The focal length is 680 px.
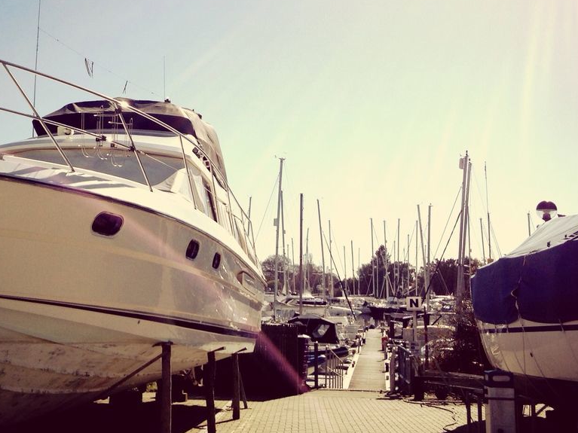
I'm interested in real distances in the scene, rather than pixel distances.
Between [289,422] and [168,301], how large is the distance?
4509 millimetres

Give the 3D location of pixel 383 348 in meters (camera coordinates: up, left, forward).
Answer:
(-5.62, -3.99, 29.84)

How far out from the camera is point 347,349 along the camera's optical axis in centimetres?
2944

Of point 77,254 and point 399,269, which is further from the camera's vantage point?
point 399,269

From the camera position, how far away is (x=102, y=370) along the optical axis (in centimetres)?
729

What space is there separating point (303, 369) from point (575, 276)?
9.99m

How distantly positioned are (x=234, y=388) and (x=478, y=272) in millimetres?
4496

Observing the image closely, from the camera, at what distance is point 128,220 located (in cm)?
672

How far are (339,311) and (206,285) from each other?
39.4m

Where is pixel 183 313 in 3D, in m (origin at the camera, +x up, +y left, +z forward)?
(-1.14, 1.25, 7.94)

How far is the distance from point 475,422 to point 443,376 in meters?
0.82

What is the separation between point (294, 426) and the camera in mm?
10664

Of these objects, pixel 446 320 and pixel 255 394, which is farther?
pixel 446 320

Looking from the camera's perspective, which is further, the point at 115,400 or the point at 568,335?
the point at 115,400

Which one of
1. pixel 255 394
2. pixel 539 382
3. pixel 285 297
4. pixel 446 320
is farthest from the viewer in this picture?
pixel 285 297

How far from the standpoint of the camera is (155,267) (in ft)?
23.5

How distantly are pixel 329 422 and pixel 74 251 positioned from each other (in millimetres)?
6143

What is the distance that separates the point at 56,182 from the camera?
616 cm

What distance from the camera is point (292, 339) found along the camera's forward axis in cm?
1645

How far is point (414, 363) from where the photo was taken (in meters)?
15.2

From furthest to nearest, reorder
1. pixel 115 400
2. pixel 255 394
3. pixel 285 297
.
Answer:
pixel 285 297 → pixel 255 394 → pixel 115 400

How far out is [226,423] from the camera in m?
11.2

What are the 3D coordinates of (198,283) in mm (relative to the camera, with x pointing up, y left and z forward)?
(-818, 1114, 8241)
